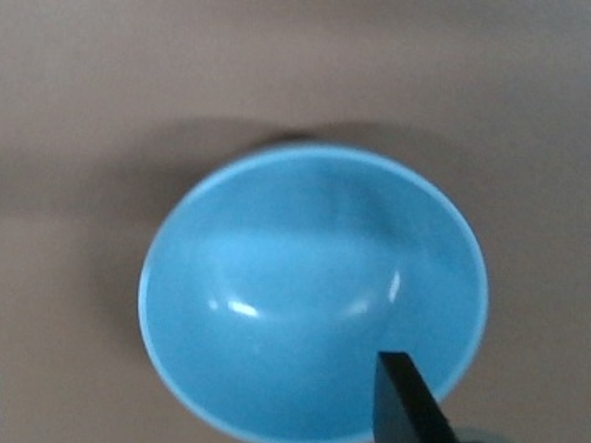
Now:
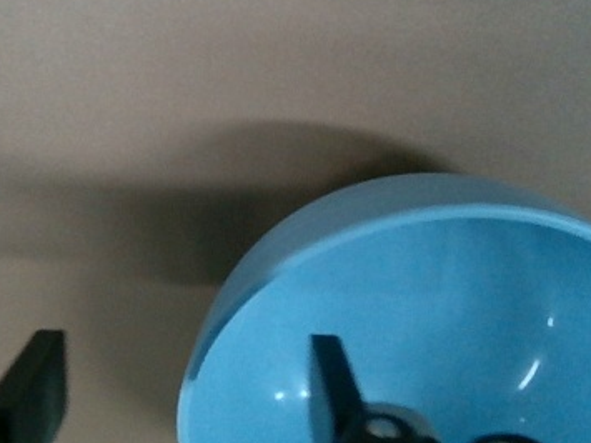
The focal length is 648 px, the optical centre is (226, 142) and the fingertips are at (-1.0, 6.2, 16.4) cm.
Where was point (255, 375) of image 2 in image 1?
[195, 288]
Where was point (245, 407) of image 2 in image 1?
[190, 310]
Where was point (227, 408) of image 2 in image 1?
[177, 307]
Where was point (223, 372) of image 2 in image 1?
[168, 278]
